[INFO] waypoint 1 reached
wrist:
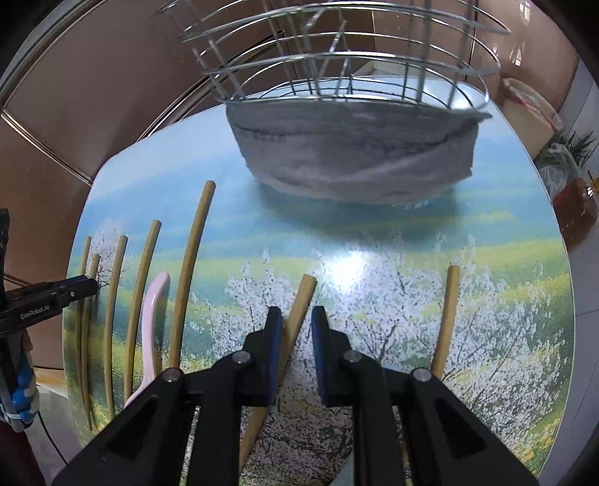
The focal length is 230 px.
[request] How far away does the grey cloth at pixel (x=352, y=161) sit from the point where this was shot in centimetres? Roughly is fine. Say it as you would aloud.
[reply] nine centimetres
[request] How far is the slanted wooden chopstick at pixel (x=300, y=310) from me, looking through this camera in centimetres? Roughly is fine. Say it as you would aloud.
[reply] thirteen centimetres
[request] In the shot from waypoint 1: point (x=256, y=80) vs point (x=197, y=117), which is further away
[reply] point (x=256, y=80)
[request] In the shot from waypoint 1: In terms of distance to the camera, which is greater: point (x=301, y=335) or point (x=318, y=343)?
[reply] point (x=301, y=335)
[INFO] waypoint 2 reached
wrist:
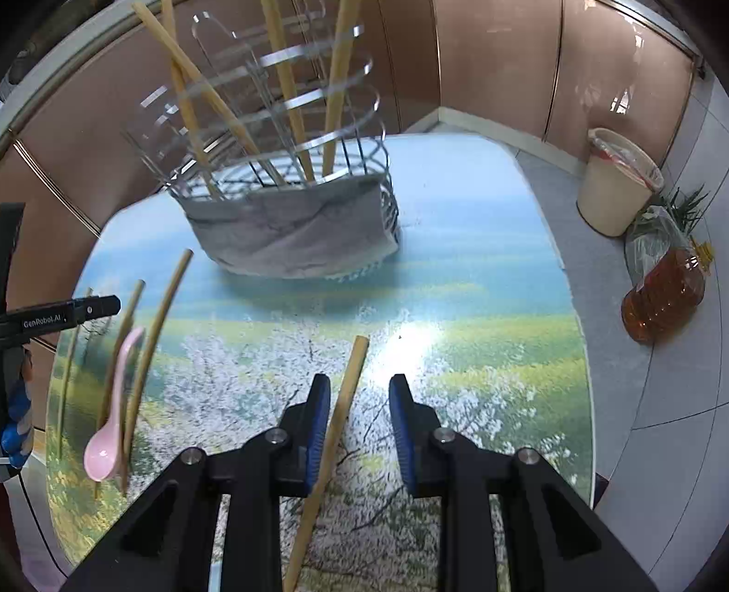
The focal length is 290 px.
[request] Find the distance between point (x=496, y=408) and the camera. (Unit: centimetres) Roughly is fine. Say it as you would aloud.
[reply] thirteen centimetres
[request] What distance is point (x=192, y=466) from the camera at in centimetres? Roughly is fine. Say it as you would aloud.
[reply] five centimetres
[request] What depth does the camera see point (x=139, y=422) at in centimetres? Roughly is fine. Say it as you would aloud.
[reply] sixteen centimetres
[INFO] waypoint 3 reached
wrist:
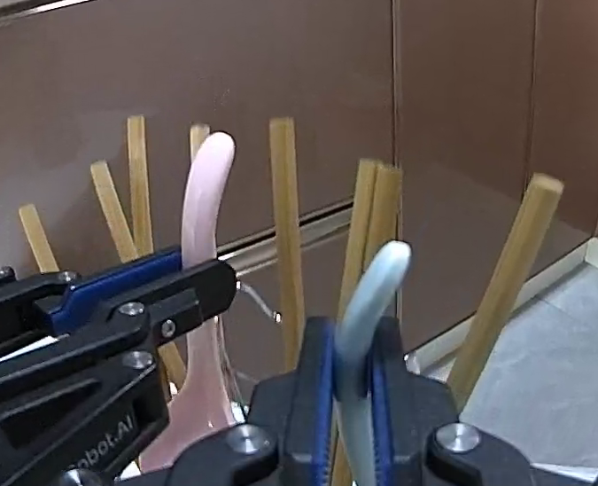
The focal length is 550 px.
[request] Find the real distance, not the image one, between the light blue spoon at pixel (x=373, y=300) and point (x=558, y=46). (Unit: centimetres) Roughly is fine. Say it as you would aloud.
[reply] eighty-three centimetres
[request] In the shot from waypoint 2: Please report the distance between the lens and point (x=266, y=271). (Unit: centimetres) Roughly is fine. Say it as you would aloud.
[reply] sixteen centimetres
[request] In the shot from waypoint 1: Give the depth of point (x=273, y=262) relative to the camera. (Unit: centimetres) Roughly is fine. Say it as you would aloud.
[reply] fourteen centimetres
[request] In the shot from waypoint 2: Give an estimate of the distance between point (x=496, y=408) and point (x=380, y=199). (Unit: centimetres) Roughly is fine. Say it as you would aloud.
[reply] twelve centimetres
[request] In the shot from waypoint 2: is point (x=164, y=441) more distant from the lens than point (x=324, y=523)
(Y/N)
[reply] Y
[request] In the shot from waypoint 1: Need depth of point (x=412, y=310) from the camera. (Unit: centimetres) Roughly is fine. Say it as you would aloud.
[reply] twelve centimetres
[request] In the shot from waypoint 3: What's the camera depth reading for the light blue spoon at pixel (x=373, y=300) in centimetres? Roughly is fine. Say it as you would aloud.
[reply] eleven centimetres
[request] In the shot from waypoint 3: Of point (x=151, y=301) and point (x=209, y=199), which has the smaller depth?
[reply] point (x=151, y=301)
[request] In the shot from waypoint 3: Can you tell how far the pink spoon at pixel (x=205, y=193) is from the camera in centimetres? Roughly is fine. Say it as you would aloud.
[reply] eighteen centimetres
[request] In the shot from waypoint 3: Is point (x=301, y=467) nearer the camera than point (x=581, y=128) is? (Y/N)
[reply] Y
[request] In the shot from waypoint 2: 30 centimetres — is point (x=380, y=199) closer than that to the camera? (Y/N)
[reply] Y
